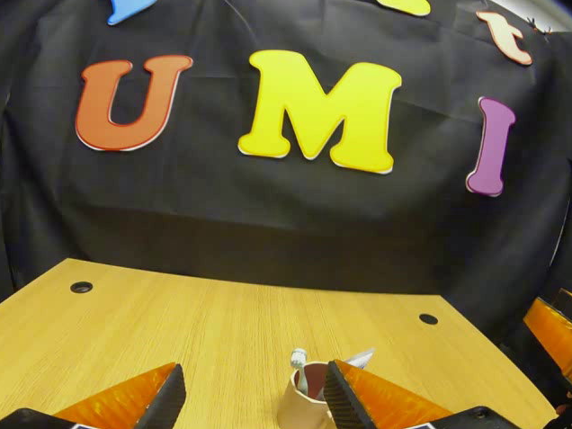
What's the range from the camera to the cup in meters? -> 0.23 meters
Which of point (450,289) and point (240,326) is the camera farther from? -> Point (450,289)
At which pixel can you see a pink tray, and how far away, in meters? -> I don't see the pink tray anywhere in the frame.
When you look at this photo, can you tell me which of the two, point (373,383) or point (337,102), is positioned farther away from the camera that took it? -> Point (337,102)
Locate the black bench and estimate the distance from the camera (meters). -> I can't answer that: there isn't a black bench in the photo.
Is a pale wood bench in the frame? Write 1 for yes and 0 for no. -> 1
